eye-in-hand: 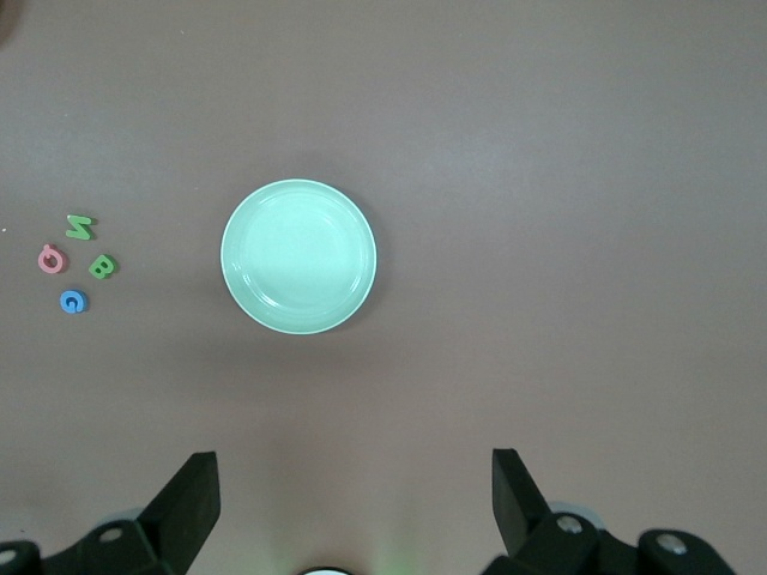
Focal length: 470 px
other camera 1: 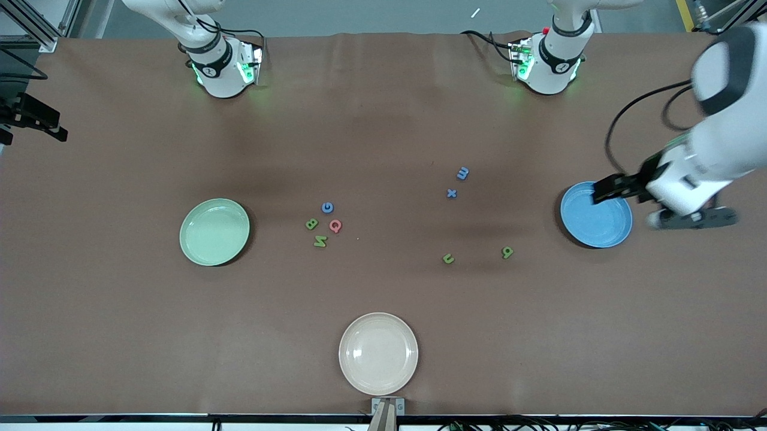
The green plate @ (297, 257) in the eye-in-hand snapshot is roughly 19.9 cm across.
